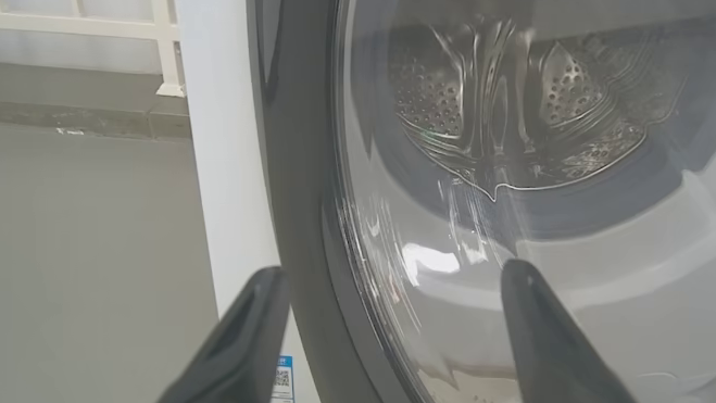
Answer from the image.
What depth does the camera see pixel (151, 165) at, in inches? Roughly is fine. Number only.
45
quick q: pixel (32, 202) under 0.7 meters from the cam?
no
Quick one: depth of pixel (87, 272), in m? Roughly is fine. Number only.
0.86
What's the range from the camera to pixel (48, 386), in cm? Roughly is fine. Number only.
68
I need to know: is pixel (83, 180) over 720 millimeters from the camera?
yes
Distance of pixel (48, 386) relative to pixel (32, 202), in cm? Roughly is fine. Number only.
45
